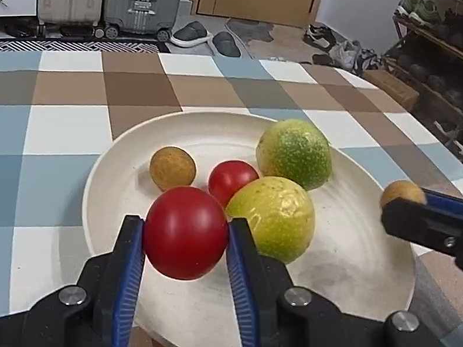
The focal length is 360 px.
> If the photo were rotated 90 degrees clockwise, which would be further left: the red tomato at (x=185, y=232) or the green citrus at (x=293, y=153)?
the red tomato
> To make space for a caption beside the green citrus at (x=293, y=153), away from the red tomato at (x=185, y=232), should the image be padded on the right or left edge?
right
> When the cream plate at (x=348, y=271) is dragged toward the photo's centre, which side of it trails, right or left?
right
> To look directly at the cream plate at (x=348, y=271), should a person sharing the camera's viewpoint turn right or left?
right
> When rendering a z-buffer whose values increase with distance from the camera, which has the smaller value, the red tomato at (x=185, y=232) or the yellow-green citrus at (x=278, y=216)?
the red tomato
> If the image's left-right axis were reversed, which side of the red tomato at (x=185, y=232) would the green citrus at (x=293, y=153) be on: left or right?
left
